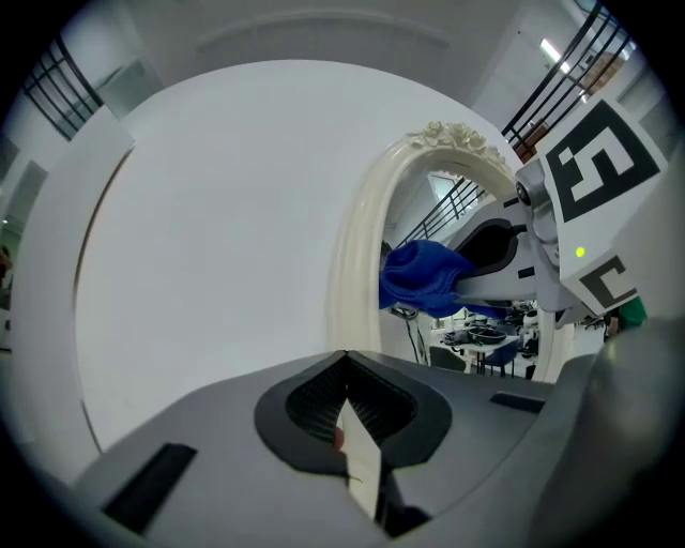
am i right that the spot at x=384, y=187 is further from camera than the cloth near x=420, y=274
yes

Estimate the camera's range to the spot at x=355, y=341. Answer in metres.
approx. 0.140 m

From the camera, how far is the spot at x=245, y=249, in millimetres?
approx. 155 mm

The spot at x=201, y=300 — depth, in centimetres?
approx. 14.2 cm

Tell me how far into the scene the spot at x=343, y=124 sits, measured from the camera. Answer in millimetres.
approx. 212 mm

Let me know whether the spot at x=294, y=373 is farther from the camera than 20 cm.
no

